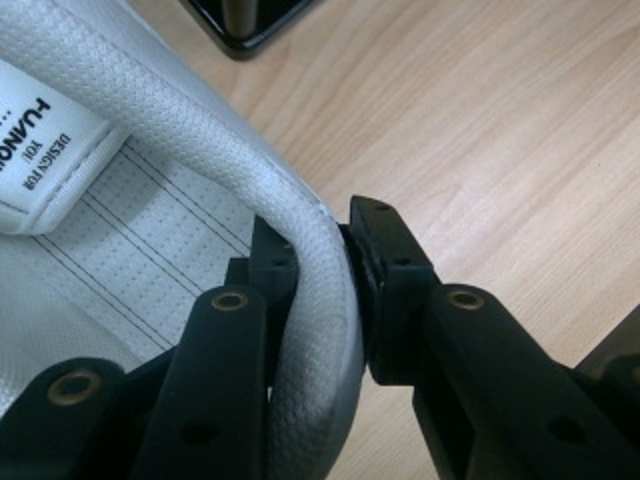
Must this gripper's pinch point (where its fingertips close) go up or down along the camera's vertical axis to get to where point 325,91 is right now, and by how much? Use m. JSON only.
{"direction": "up", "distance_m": 0.076}

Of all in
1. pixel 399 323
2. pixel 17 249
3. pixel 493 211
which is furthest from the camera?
pixel 493 211

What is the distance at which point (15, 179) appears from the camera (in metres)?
0.149

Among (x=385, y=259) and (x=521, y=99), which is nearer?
(x=385, y=259)

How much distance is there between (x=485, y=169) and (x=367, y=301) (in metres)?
0.187

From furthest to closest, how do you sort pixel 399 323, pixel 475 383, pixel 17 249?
1. pixel 17 249
2. pixel 399 323
3. pixel 475 383

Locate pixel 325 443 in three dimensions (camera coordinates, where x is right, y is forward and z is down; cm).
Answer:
(0.1, 7.3, 3.4)

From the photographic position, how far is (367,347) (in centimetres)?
9.0

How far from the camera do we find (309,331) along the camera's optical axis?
0.081 meters

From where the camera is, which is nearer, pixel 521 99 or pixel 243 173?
pixel 243 173

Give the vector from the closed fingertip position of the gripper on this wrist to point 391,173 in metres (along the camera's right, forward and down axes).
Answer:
(0.041, 0.134, -0.032)

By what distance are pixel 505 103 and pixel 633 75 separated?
8.1 cm

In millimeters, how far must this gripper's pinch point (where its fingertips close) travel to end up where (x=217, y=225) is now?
108

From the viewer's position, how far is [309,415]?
7.3 centimetres

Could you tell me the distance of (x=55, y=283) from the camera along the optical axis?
0.604ft

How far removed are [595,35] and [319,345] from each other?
0.277m

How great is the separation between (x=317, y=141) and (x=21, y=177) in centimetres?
14.0

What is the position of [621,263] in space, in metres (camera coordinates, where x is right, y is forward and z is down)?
(0.177, 0.265, 0.014)

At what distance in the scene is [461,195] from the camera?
24.9cm

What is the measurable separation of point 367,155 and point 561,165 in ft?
0.376

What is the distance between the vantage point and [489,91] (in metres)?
0.250

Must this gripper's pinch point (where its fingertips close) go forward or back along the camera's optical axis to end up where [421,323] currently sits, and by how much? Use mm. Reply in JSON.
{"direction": "back", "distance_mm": 22}

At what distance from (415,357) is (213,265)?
0.137 metres

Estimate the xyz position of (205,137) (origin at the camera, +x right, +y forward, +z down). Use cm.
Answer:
(-2.4, 9.0, -2.2)

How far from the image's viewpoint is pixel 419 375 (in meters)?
0.086

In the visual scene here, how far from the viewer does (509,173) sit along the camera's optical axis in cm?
25.3

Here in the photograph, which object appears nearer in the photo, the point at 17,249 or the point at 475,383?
the point at 475,383
